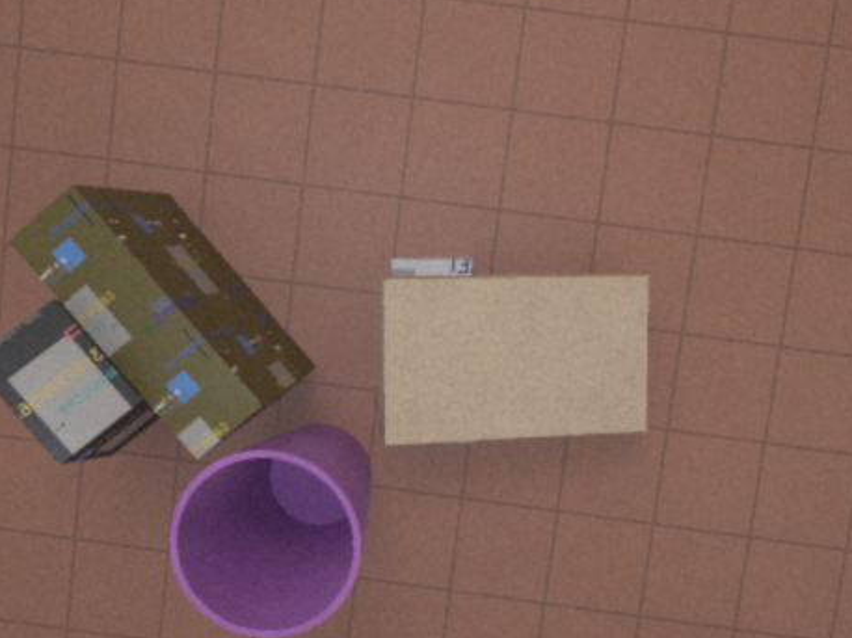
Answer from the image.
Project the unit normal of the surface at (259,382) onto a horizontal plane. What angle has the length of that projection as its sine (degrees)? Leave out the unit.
90
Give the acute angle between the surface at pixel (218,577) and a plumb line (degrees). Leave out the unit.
6
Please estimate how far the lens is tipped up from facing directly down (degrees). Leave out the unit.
8
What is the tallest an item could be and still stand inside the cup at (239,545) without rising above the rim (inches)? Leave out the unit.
4.8
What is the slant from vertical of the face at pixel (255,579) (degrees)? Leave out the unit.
6
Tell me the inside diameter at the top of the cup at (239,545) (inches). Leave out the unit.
3.4
